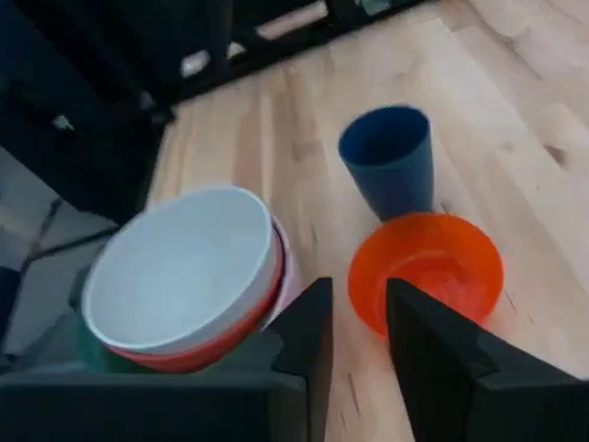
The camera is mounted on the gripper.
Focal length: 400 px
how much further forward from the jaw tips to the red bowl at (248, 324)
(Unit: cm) The red bowl at (248, 324) is 13.2cm ahead.
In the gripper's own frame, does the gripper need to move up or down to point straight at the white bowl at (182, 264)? The gripper should go down.
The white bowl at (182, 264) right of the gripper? Nope
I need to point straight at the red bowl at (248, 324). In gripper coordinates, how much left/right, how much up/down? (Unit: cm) Go 6.0cm to the left and 10.2cm down.
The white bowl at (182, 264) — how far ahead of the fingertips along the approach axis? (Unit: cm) Still 22.8cm.
